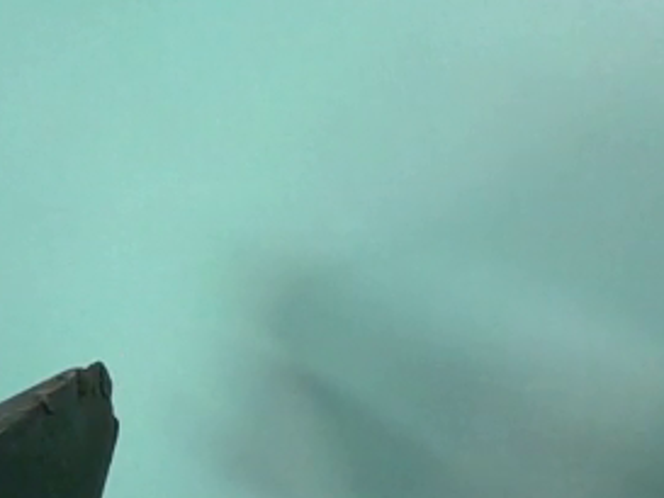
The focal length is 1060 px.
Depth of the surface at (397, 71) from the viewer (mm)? 172 mm
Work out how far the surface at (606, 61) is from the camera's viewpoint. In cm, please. 15.1 cm
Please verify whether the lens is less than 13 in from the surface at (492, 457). yes
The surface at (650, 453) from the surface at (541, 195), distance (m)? 0.042 m
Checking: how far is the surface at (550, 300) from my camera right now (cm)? 16.0 cm
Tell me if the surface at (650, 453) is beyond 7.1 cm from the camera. yes
